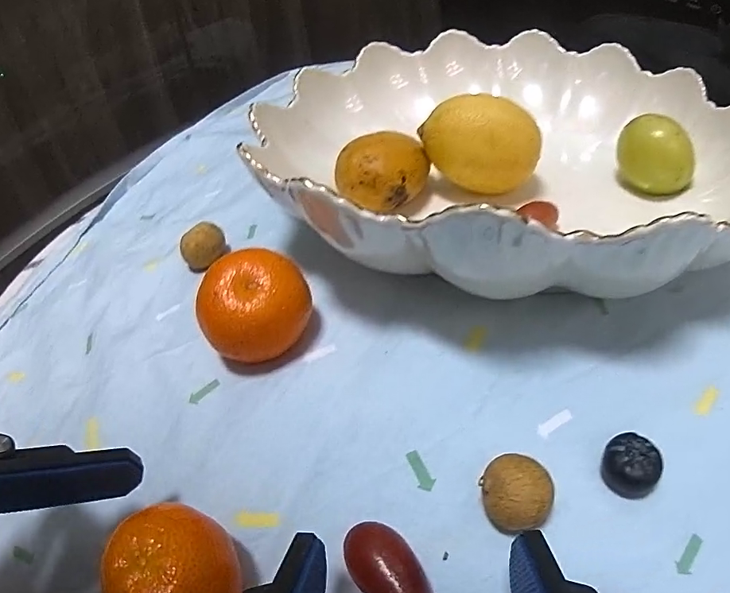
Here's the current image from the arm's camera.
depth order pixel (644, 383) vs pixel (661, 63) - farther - Pixel (661, 63)
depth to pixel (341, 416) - 17.4 cm
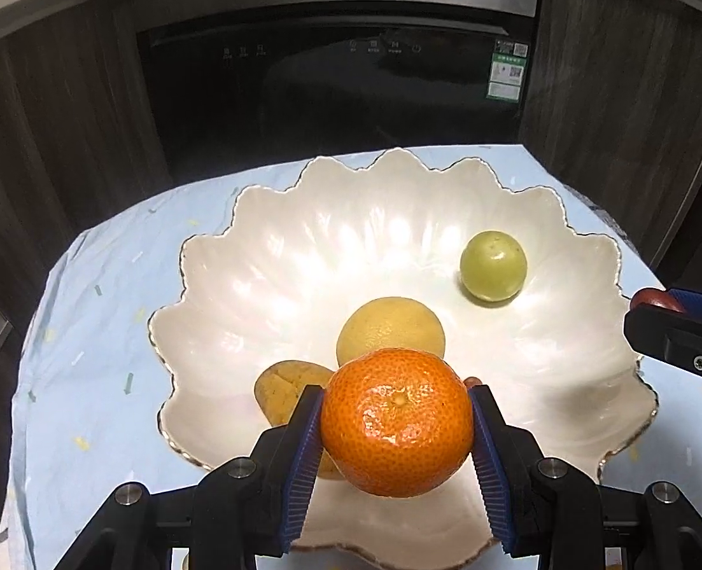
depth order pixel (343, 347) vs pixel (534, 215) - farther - Pixel (534, 215)
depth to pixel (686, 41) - 28.9 cm
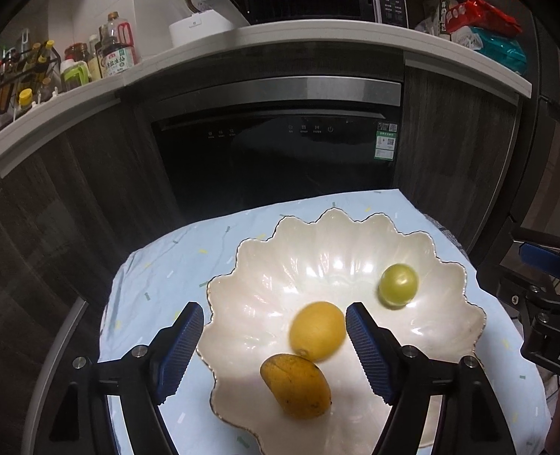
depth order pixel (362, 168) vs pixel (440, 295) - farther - Pixel (362, 168)
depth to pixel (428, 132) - 38.3 cm
